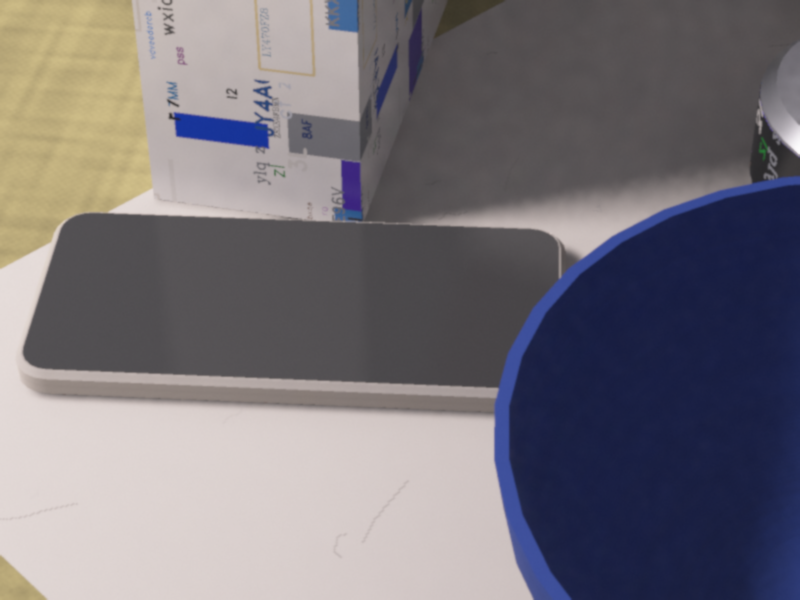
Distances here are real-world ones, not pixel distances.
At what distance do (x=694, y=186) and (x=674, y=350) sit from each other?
11.7cm

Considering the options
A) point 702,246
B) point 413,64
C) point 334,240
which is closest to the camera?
point 702,246

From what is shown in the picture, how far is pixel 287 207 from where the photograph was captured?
54.4cm

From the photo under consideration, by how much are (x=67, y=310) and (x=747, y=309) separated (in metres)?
0.176

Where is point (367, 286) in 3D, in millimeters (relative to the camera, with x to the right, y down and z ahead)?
(-9, -4, 512)

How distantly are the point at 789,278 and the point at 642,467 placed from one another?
6.0 centimetres

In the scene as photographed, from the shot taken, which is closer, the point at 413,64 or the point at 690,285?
the point at 690,285

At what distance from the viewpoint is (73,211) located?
55.1 cm

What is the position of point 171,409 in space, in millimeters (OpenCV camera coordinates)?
(-58, 28, 488)

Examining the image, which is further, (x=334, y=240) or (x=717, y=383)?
(x=334, y=240)

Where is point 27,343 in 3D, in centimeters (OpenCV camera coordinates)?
(-9.6, 1.1, 49.5)

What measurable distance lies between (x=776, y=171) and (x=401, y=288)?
11.0cm

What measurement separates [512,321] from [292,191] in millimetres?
80

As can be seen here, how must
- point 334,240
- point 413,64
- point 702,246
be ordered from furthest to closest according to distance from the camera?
point 413,64 > point 334,240 > point 702,246

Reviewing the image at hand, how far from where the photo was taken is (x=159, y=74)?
0.524m

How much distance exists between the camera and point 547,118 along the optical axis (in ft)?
1.915

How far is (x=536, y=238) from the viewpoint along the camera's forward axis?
0.527 m

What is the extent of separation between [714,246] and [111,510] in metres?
0.157

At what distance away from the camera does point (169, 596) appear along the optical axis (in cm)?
44.1

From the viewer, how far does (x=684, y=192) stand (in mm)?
556

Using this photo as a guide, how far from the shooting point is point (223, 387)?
1.592 ft

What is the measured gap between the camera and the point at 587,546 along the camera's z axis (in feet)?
1.380
